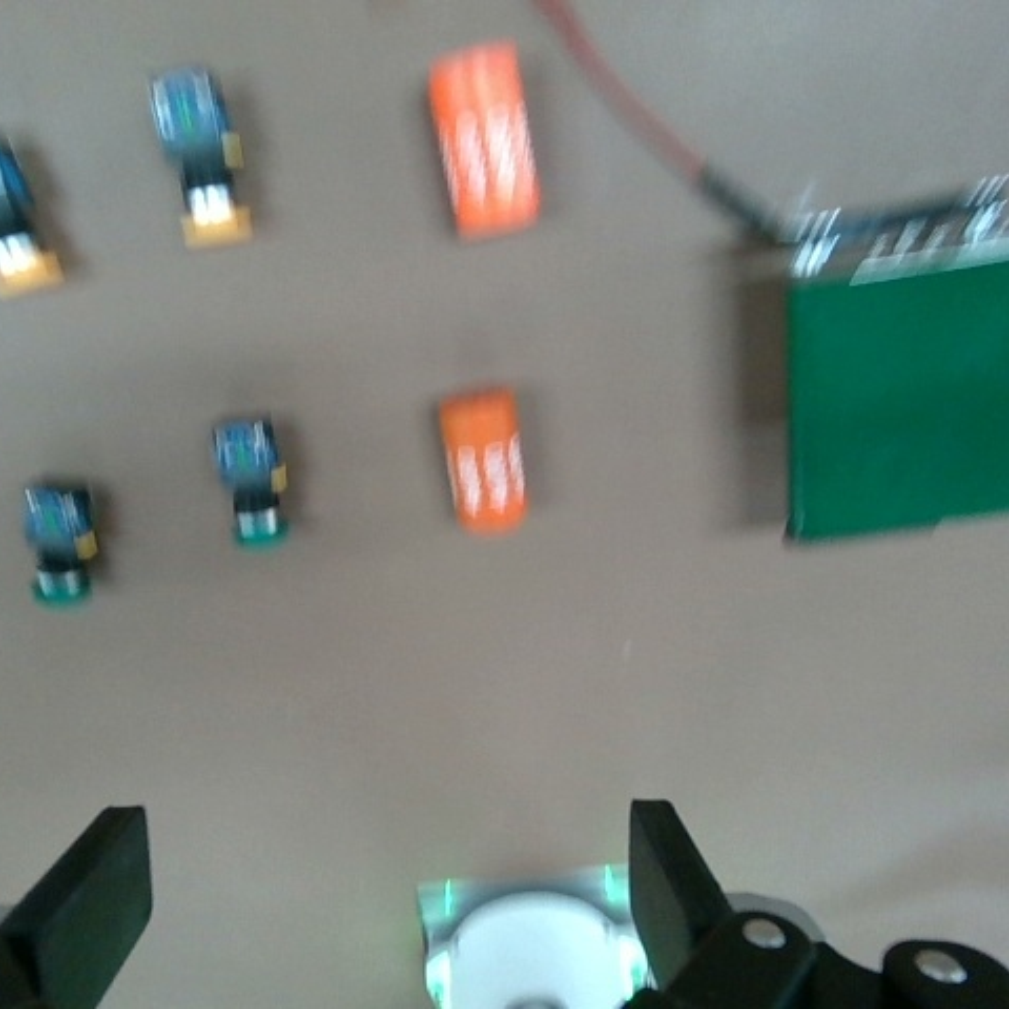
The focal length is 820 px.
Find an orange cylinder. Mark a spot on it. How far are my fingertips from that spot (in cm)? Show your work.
Where the fingertips would meet: at (394, 821), depth ≈ 16.4 cm
Orange cylinder: at (478, 106), depth ≈ 40.9 cm
Forward = object depth − fingertip depth = 40.9 − 16.4 = 24.5 cm
Right of the fingertips ≈ 2.7 cm
Down from the fingertips ≈ -26.8 cm
Straight-line distance = √(forward² + right² + down²) = √(24.5² + 2.7² + (-26.8)²) = 36.4 cm
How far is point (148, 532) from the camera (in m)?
0.551
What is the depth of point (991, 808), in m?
0.625
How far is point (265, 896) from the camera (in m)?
0.678
